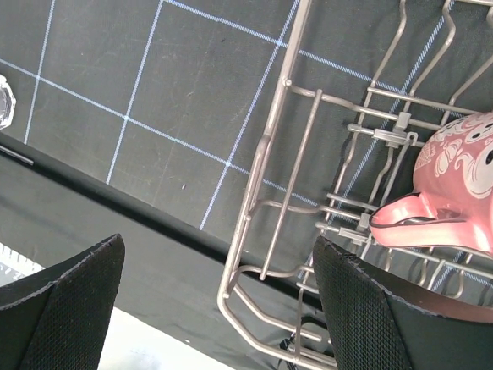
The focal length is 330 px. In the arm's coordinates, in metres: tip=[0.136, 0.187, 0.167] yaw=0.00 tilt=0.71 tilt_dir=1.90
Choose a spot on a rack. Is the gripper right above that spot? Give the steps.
Rack: at (400, 140)
Going straight down, the gripper lands at: (267, 187)
Error right in the image ≈ 0.101 m
Error up in the image ≈ 0.043 m
Image right, in the arm's axes = (cos(yaw), sin(yaw)) = (cos(0.00), sin(0.00)) = (1.000, 0.000)
Image up, in the arm's axes = (-sin(yaw), cos(yaw)) = (0.000, 1.000)
Move = error right · image right + error up · image up = 0.101 · (1.000, 0.000) + 0.043 · (0.000, 1.000) = (0.101, 0.043) m
Goal = tip + move = (0.136, 0.187) + (0.101, 0.043) = (0.237, 0.230) m
Distance to move = √(0.101² + 0.043²) = 0.110 m
Lined up (within 0.02 m)? 0.110 ≥ 0.02, so no
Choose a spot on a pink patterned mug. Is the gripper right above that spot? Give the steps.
Pink patterned mug: at (451, 201)
Going straight down, the gripper lands at: (267, 187)
Error right in the image ≈ 0.117 m
Error up in the image ≈ 0.011 m (measured in the arm's xy plane; from this camera angle, the point appears below the landing spot)
Image right, in the arm's axes = (cos(yaw), sin(yaw)) = (cos(0.00), sin(0.00)) = (1.000, 0.000)
Image up, in the arm's axes = (-sin(yaw), cos(yaw)) = (0.000, 1.000)
Move = error right · image right + error up · image up = 0.117 · (1.000, 0.000) + 0.011 · (0.000, 1.000) = (0.117, 0.011) m
Goal = tip + move = (0.136, 0.187) + (0.117, 0.011) = (0.253, 0.198) m
Distance to move = √(0.117² + 0.011²) = 0.118 m
Lined up (within 0.02 m)? 0.118 ≥ 0.02, so no
